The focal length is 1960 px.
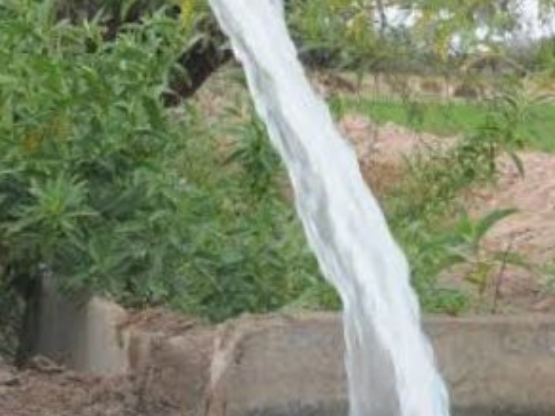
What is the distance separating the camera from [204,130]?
5728 millimetres

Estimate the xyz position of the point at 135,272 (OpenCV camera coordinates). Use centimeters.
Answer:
(-35, 16, 484)

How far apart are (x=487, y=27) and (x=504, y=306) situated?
1662mm

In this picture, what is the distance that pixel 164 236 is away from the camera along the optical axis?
16.0ft

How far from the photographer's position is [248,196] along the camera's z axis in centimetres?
550

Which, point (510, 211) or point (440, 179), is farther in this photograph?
point (440, 179)

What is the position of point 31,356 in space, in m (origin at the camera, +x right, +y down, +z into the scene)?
(-0.64, 0.38, 5.06)

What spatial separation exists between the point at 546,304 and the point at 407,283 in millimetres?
2649

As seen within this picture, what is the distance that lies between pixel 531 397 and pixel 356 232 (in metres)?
0.65

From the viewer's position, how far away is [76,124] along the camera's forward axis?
4942 mm

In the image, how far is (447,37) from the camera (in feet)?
15.6

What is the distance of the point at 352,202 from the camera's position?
3.86 m

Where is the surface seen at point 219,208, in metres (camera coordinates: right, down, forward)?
(-0.16, 0.00, 5.33)

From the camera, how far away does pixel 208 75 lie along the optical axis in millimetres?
8538

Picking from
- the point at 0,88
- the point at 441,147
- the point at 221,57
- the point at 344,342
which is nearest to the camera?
the point at 344,342

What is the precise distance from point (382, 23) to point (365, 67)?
0.78 feet

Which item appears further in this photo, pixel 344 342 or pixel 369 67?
pixel 369 67

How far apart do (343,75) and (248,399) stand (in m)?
1.90

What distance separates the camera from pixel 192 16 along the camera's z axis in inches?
204

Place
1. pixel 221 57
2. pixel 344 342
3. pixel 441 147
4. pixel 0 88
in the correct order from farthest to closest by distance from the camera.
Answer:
pixel 221 57, pixel 441 147, pixel 0 88, pixel 344 342

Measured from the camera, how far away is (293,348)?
13.8 ft

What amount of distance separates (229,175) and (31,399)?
1384 millimetres

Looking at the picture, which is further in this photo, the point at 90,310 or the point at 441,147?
the point at 441,147
